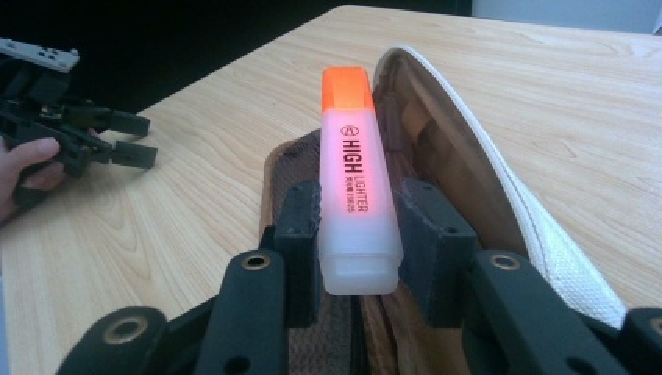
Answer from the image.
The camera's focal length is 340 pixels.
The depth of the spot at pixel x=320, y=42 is 52 centimeters.
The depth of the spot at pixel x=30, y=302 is 27 centimeters.
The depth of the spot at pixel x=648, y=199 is 21 centimeters.
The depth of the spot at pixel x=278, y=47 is 55 centimeters.
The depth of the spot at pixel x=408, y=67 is 19 centimeters.
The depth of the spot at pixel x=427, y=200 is 9 centimeters.
